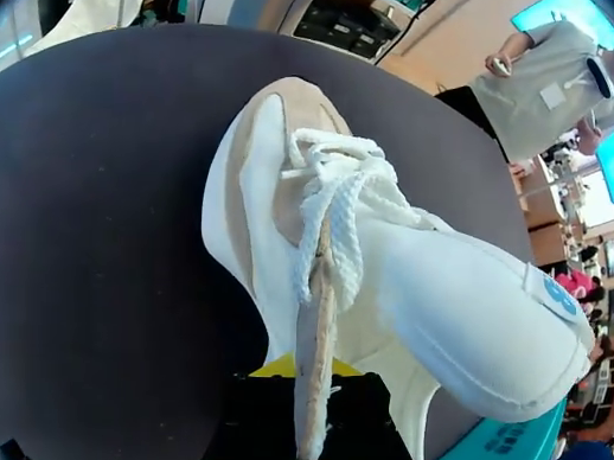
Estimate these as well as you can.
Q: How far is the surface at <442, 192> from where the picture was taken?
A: Around 33.4 cm.
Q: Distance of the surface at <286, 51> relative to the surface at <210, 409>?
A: Around 41.7 cm.
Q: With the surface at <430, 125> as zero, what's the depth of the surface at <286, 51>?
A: Around -10.0 cm.
